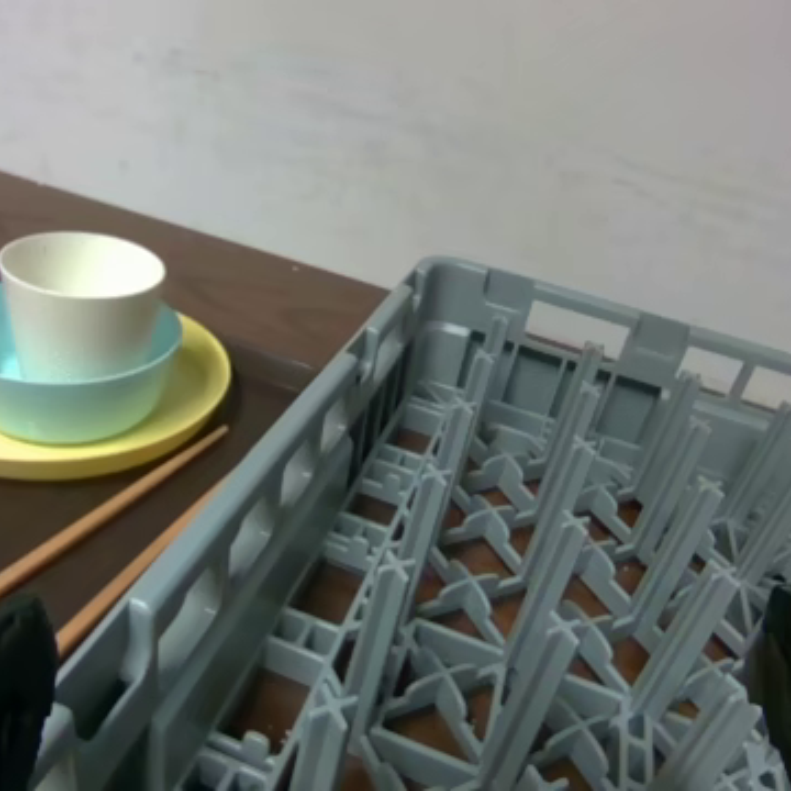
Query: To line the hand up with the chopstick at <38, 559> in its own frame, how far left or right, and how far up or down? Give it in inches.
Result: The sideways and vertical offset from the gripper's axis to the chopstick at <38, 559> is 5.9 inches to the left and 4.6 inches down.
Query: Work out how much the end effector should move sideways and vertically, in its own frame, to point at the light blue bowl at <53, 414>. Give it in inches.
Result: You'd move 6.5 inches to the left and 3.2 inches down.
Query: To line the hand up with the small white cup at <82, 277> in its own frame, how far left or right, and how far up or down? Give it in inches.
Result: To line the gripper up with the small white cup at <82, 277> in its own frame, it should move 6.4 inches to the left and 1.1 inches down.
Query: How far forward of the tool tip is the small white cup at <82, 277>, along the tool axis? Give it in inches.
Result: I'd say 11.3 inches.
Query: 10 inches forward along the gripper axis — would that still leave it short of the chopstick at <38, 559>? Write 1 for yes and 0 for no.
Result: 0
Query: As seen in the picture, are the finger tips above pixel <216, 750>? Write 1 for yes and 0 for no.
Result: 1.
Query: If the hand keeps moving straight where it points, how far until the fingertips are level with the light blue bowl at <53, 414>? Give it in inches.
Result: 9.3 inches ahead.
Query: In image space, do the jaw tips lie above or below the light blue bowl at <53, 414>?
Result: In the image, the jaw tips are below the light blue bowl at <53, 414>.
